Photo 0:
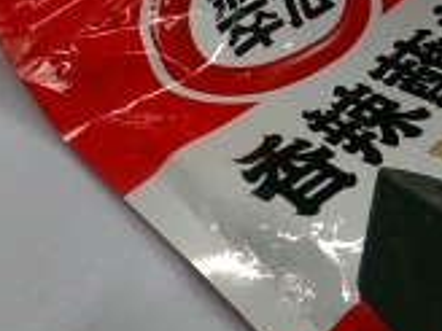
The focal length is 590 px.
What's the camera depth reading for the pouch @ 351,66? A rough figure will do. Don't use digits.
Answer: Eighteen centimetres.
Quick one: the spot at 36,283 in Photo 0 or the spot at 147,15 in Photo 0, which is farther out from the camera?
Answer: The spot at 147,15 in Photo 0.
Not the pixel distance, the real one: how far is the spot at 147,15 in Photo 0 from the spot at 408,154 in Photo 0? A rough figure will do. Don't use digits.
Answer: Nine centimetres.
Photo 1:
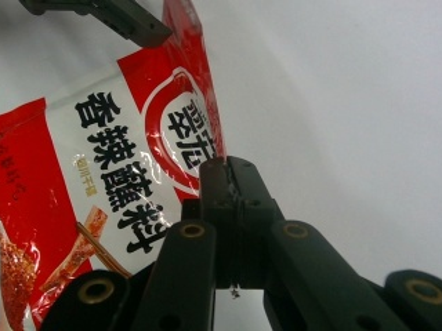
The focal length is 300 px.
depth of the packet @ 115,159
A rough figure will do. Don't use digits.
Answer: Eighteen centimetres.
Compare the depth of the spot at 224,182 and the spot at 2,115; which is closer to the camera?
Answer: The spot at 224,182.
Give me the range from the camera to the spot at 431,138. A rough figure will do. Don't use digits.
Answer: Eighteen centimetres.
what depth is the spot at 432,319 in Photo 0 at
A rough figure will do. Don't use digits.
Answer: Nine centimetres.
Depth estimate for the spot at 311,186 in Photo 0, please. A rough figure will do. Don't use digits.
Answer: Fifteen centimetres.
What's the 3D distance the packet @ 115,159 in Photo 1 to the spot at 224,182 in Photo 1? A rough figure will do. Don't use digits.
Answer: Eleven centimetres.
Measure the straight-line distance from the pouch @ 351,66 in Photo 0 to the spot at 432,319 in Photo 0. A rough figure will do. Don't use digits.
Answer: Ten centimetres.
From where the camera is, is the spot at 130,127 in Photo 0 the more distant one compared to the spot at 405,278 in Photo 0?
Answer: Yes.
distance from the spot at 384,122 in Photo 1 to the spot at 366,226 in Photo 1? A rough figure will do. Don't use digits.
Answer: Six centimetres.
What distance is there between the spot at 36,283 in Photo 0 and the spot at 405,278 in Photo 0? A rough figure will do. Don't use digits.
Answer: Eight centimetres.
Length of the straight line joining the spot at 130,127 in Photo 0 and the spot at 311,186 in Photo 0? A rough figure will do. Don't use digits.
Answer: Five centimetres.
